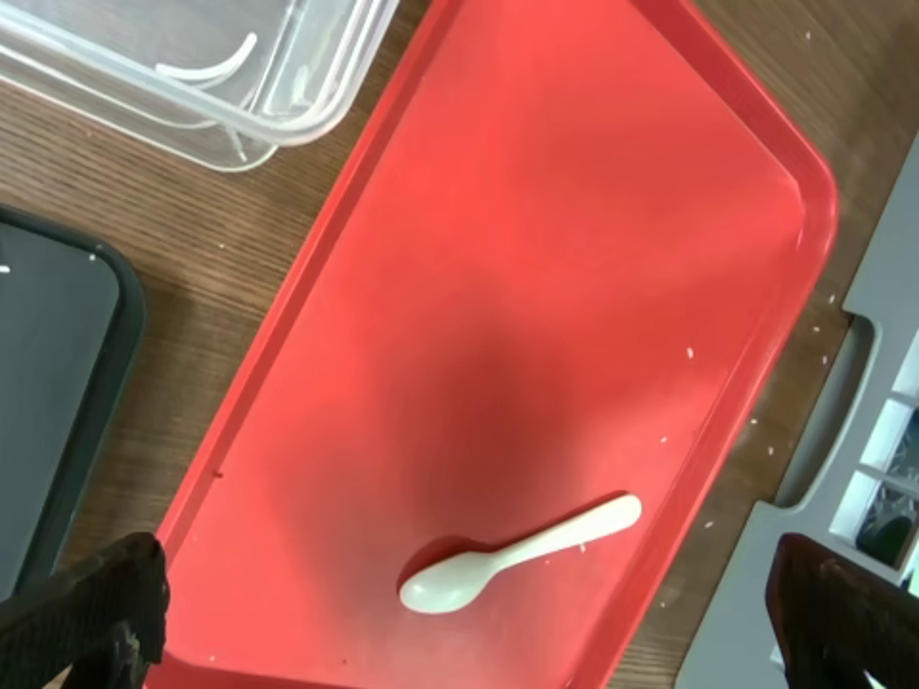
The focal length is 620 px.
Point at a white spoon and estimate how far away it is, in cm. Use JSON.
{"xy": [519, 557], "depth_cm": 35.5}
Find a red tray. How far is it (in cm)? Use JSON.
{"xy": [529, 251], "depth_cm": 31.5}
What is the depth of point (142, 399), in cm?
25.2
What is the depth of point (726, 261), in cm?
38.0
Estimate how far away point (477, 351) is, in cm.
31.5
